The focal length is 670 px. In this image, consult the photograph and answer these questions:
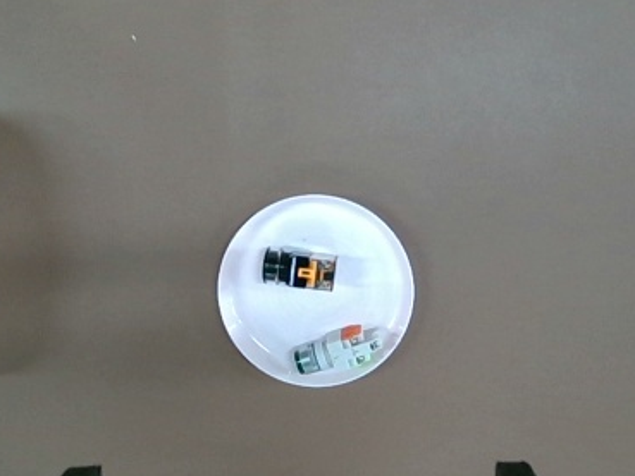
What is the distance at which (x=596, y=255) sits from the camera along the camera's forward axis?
2.041 ft

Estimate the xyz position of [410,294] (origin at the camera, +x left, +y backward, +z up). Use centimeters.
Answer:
(-8.8, -62.7, -5.3)

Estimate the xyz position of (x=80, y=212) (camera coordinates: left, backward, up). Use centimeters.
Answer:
(22.9, -65.2, 2.5)

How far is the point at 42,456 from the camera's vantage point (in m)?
0.688

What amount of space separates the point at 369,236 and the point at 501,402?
21.1cm

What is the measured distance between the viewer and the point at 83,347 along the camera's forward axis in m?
0.670

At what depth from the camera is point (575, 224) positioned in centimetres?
62.0

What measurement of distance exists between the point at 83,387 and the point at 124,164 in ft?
0.751

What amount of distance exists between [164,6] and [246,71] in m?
0.097

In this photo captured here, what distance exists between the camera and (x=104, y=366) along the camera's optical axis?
671 millimetres

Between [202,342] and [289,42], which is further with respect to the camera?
[202,342]

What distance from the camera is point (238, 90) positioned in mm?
626

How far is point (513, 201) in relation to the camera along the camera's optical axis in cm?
62.1

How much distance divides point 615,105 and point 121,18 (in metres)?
0.466

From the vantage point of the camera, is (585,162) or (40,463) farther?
(40,463)

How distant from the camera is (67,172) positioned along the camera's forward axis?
0.648 metres

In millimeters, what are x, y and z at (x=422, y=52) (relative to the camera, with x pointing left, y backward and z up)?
(-97, -609, 171)

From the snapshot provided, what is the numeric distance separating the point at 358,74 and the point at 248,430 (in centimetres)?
36.4

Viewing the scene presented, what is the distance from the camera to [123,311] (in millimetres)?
663

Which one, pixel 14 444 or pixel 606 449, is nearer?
pixel 606 449

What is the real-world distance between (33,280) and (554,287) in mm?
508
